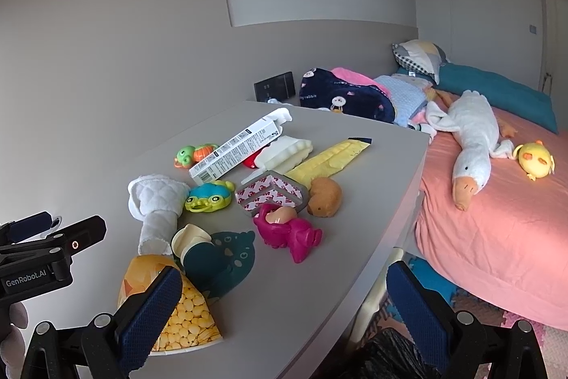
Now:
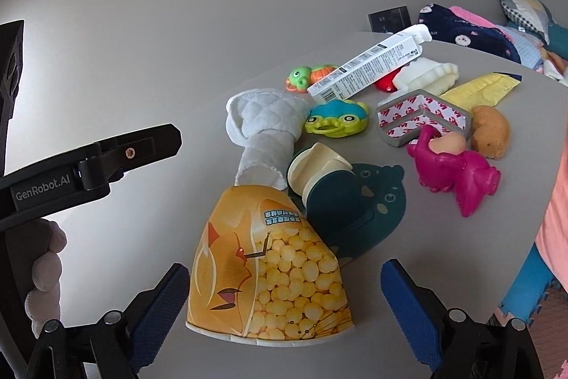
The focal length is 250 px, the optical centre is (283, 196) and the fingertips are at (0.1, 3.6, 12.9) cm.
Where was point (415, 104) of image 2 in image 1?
[266, 182]
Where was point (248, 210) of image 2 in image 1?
[148, 271]
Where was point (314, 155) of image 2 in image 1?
[185, 233]
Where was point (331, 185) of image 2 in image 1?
[196, 253]
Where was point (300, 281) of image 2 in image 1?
[183, 311]
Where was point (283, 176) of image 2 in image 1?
[170, 246]
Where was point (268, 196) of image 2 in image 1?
[160, 261]
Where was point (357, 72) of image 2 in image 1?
[227, 156]
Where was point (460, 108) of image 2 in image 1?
[298, 183]
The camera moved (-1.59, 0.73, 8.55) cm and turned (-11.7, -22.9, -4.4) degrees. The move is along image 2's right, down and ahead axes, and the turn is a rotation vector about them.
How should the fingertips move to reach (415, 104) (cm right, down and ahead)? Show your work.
Same point in image 1: (266, 182)
Lens distortion: too large to triangulate
Estimated depth ≈ 18.4 cm
Right of the camera ≈ 11.4 cm
Down from the camera ≈ -8.0 cm
From the fingertips = (right, down, depth) - fingertips = (11.4, -8.0, 18.4) - (0.1, 3.6, 12.9) = (11.3, -11.6, 5.5) cm
Is that point where the fingertips would close? no
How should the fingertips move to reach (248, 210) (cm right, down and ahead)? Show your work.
Same point in image 1: (148, 271)
Lens distortion: too large to triangulate
Estimated depth ≈ 13.0 cm
Right of the camera = (x - centre x) × depth / focal length = (248 - 283) × 13.0 / 250 = -1.8 cm
Down from the camera = (y - centre y) × depth / focal length = (210 - 196) × 13.0 / 250 = 0.7 cm
From the fingertips = (right, down, depth) - fingertips = (-1.8, 0.7, 13.0) - (0.1, 3.6, 12.9) = (-1.9, -2.9, 0.1) cm
Is that point where the fingertips would close? no
